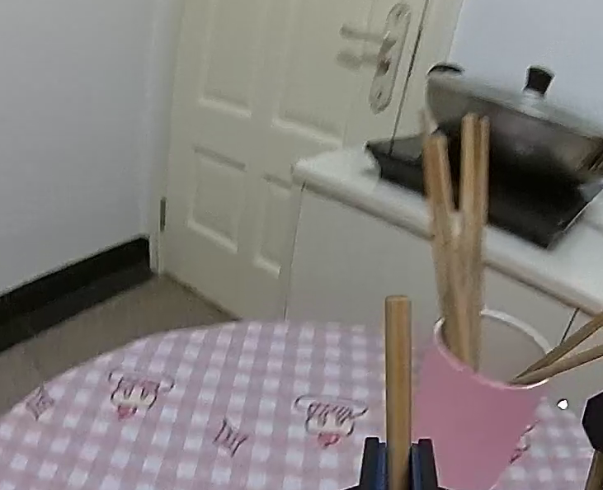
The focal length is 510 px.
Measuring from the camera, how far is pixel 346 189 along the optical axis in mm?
634

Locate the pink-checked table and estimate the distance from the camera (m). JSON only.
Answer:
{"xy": [106, 479], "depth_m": 0.291}

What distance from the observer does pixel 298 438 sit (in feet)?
1.131

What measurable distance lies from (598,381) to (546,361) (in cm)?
27.4

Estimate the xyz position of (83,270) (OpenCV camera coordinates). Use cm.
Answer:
(-77.1, 6.2, 168.5)

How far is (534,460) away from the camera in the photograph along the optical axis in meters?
0.339

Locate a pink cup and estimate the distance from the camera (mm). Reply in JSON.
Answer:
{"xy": [482, 426], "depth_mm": 271}

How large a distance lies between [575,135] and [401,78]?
0.575 metres

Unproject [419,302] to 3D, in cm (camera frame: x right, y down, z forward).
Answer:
(14.2, 6.8, 60.3)

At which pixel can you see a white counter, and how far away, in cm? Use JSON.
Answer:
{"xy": [602, 249], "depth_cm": 59.7}

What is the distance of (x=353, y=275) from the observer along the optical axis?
65.6 centimetres

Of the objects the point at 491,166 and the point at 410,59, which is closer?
the point at 491,166

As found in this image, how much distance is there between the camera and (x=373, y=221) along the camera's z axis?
2.025ft

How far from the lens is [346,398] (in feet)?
1.272

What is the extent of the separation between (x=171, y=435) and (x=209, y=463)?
37mm

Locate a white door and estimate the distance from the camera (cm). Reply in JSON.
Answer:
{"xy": [312, 25], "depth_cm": 118.5}

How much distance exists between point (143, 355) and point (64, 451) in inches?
4.62

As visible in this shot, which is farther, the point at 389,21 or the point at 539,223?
the point at 389,21

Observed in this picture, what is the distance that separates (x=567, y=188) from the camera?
63.8 cm

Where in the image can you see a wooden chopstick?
(397, 381)

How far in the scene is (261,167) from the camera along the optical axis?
1.415 metres

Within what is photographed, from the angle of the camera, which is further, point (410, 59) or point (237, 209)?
point (237, 209)

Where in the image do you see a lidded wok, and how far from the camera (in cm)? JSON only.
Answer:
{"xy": [526, 133], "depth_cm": 57.7}
